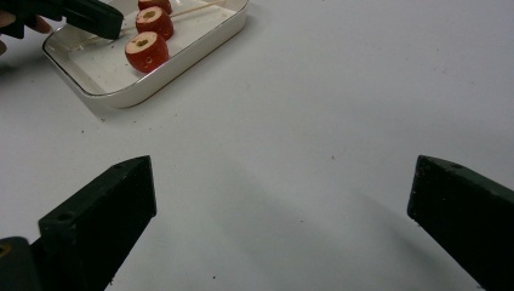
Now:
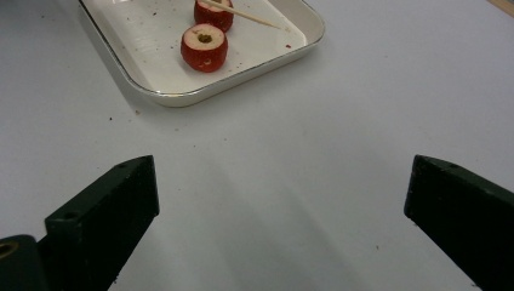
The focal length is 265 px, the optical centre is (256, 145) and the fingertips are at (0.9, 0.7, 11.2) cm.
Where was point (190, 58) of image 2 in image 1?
[135, 63]
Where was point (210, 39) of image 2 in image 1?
[146, 42]
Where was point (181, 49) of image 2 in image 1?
[127, 59]
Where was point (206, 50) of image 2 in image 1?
[143, 50]
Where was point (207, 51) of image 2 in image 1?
[144, 51]
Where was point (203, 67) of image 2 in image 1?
[148, 67]
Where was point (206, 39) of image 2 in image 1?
[144, 43]
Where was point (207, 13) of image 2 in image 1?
[145, 26]
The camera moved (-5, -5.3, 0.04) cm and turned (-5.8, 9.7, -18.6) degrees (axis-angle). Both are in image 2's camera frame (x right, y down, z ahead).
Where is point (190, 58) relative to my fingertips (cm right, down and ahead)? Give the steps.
Match in image 1: (135, 63)
Lens distortion: small
Corrected for the turn = (135, 63) rotated by (5.8, -9.7, 18.6) degrees = (112, -24)
Disparity in y = -24 − 58 = -82 px
Pixels from centre = -24 − 145 = -169 px
Depth = (focal length × move down − pixels from centre × move ahead) ÷ disparity = (265 × (-5.3) − (-169) × 0.04) ÷ (-82) = (-1404.5 − (-6.76)) ÷ (-82) = -1397.74 ÷ (-82) = 17.0 cm
Right of the camera = (x − centre x) × depth ÷ focal length = (190 − 256) × 17.0 ÷ 265 = -4.2 cm
Down from the camera = (y − centre y) × depth ÷ focal length = (58 − 145) × 17.0 ÷ 265 = -5.6 cm
From the fingertips = (right, down, depth) − fingertips = (-4.2, -5.6, 17.0) − (0.9, 0.7, 11.2) = (-5.1, -6.3, 5.8) cm
Between the fingers? no
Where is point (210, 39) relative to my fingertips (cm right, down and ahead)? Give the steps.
Match in image 1: (146, 42)
Lens distortion: small
Corrected for the turn = (146, 42) rotated by (5.8, -9.7, 18.6) degrees = (132, -42)
Disparity in y = -42 − 39 = -81 px
Pixels from centre = -42 − 145 = -187 px
Depth = (focal length × move down − pixels from centre × move ahead) ÷ disparity = (265 × (-5.3) − (-187) × 0.04) ÷ (-81) = (-1404.5 − (-7.48)) ÷ (-81) = -1397.02 ÷ (-81) = 17.2 cm
Right of the camera = (x − centre x) × depth ÷ focal length = (210 − 256) × 17.2 ÷ 265 = -3.0 cm
Down from the camera = (y − centre y) × depth ÷ focal length = (39 − 145) × 17.2 ÷ 265 = -6.9 cm
From the fingertips = (right, down, depth) − fingertips = (-3.0, -6.9, 17.2) − (0.9, 0.7, 11.2) = (-3.9, -7.6, 6.0) cm
Between the fingers? no
